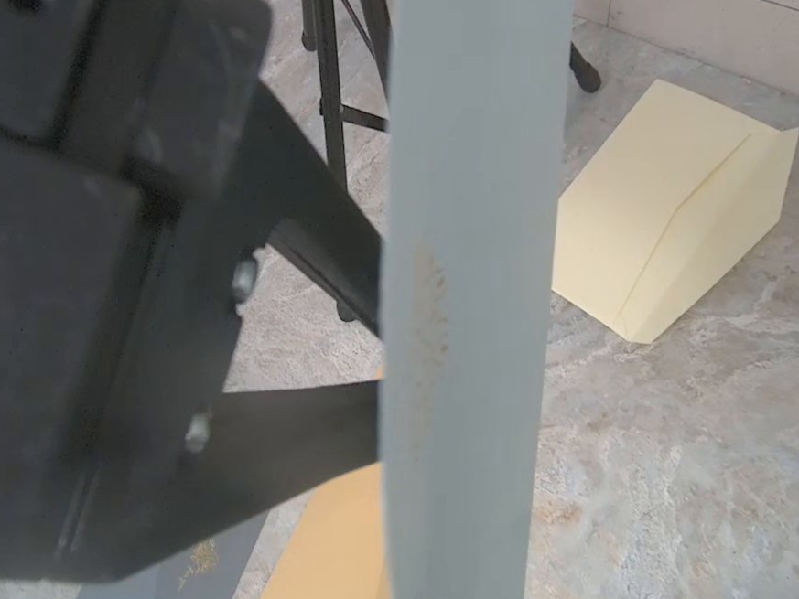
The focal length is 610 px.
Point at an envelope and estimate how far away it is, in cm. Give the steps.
Pixel: (674, 200)
Edge pixels: (599, 149), (738, 260)
Apparent span = √((738 - 599)² + (260 - 149)²) = 178 px
Real span ≈ 14.0 cm
Depth = focal length × real span / apparent span = 610 × 14.0 / 178 = 48.0 cm
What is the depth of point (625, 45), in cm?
58.5
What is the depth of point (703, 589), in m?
0.377
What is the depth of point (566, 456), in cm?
42.8
